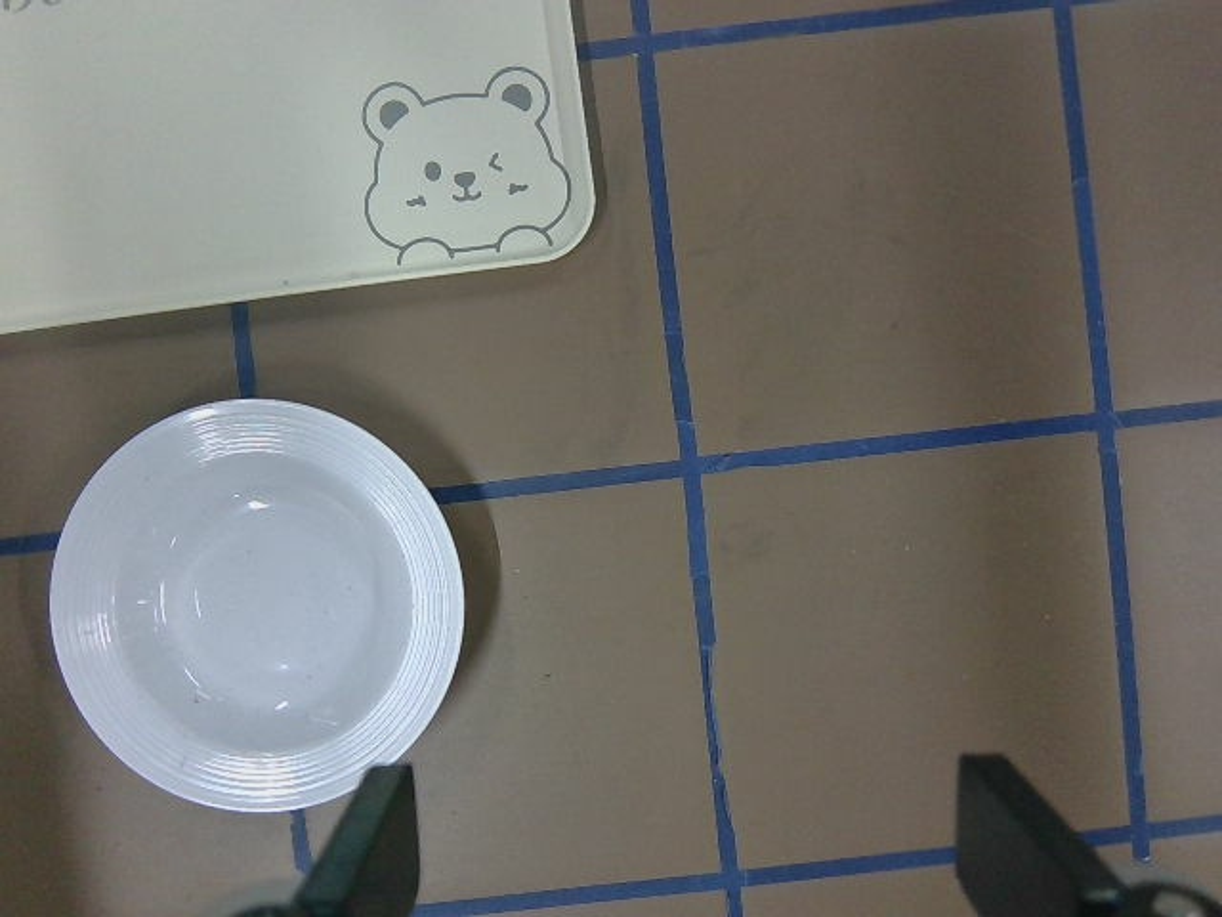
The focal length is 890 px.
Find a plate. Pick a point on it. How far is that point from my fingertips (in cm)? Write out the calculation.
Where the fingertips would meet: pixel (680, 778), depth: about 16.0 cm
Plate: pixel (256, 577), depth: about 50.1 cm
Ahead = object depth - fingertip depth = 50.1 - 16.0 = 34.1 cm
Right of the fingertips: about -21.4 cm
Down from the fingertips: about 1.0 cm
Distance = sqrt(ahead^2 + right^2 + down^2) = sqrt(34.1^2 + (-21.4)^2 + 1.0^2) = 40.3 cm
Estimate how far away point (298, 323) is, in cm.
50.4
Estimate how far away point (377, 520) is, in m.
0.483
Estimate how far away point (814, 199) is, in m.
0.500
